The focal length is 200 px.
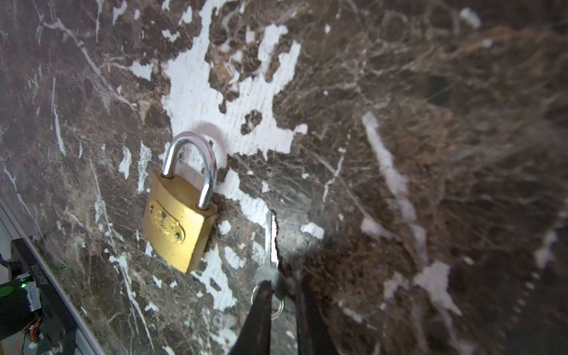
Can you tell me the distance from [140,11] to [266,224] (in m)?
0.16

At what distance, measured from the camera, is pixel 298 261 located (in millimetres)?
97

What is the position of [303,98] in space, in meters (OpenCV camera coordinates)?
(0.009, -0.033, 0.089)

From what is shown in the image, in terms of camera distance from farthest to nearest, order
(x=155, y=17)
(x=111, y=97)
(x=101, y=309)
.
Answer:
1. (x=101, y=309)
2. (x=111, y=97)
3. (x=155, y=17)

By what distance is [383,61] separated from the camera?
7.3 cm

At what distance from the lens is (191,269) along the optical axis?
0.12m

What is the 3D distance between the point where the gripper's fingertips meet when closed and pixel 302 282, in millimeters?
12

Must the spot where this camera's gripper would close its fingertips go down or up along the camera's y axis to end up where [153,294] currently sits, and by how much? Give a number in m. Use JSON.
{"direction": "down", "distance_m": 0.037}

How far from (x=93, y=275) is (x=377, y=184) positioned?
11.25 inches

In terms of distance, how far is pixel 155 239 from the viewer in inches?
4.70

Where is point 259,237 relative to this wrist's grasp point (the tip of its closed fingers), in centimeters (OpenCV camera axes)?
(-1.2, -2.1, 1.2)

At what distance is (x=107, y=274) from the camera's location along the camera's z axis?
19.3cm

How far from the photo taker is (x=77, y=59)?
0.587ft

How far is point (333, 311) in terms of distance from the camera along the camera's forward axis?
9.1 cm

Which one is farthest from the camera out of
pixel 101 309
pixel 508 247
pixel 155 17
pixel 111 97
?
pixel 101 309

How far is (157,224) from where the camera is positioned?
0.384 feet

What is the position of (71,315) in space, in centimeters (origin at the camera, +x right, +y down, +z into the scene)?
(-26.2, 15.9, 24.6)

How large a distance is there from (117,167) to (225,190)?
11.7 centimetres

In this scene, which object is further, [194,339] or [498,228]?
[194,339]

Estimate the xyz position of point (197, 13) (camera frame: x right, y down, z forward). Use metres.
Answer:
(-0.048, -0.087, 0.111)

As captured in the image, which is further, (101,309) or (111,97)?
(101,309)

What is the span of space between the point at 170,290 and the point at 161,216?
6.8 centimetres

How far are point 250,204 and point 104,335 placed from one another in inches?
9.72

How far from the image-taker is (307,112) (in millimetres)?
88

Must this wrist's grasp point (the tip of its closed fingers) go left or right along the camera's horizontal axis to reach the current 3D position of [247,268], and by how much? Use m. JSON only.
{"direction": "left", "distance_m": 0.019}

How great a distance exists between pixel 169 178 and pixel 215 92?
56 mm
